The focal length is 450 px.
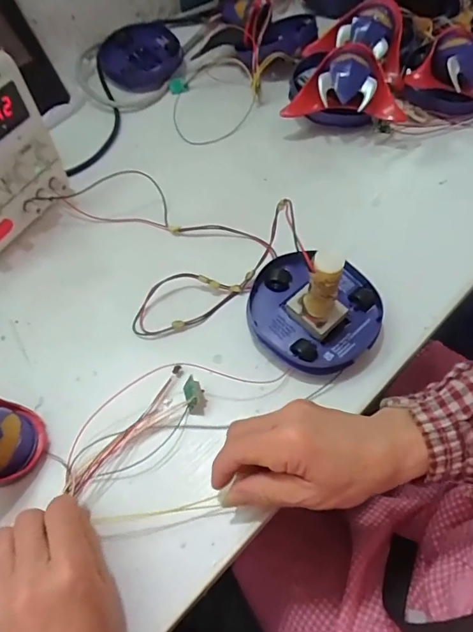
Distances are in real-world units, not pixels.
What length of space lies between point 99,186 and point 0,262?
12.7 cm

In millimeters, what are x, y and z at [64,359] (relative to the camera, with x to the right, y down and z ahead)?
(-152, 39, 398)

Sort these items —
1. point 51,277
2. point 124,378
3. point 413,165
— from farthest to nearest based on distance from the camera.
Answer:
point 413,165 → point 51,277 → point 124,378

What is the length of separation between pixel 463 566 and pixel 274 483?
19.5cm

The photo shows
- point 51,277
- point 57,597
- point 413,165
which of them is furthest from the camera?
point 413,165

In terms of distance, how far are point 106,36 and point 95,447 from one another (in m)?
0.57

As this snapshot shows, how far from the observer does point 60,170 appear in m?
0.48

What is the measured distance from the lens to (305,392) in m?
0.37

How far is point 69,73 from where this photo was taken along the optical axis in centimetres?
58.4

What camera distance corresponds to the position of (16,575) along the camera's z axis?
0.26 metres

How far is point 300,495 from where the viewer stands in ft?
0.93

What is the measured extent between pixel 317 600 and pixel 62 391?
0.32m

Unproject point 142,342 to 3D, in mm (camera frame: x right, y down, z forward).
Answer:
(-83, 23, 399)

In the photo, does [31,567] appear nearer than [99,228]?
Yes

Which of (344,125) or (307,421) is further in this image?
(344,125)

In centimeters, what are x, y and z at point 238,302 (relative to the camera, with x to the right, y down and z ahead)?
(0.1, -1.2, 41.3)

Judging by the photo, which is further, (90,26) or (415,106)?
(90,26)

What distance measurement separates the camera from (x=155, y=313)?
0.42m

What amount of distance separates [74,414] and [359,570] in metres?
0.31

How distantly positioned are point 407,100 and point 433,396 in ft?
1.29

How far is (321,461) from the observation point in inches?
10.56

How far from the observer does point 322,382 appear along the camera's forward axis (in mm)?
371

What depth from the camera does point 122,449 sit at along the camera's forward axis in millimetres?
351
